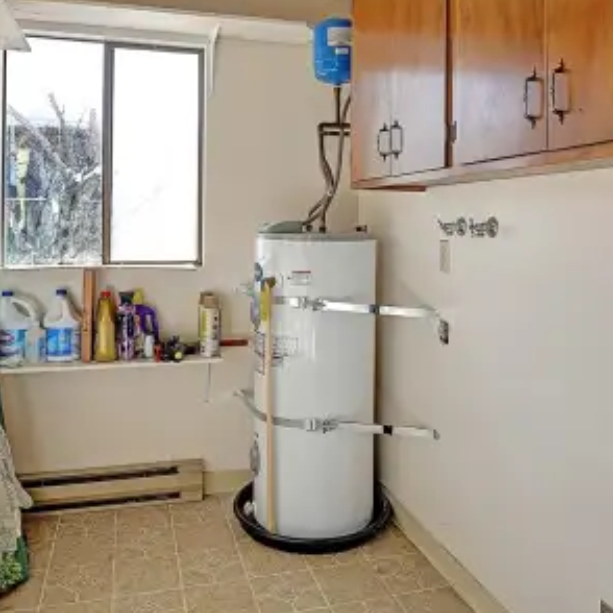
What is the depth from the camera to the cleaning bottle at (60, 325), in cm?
293.2
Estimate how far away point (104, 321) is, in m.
2.961
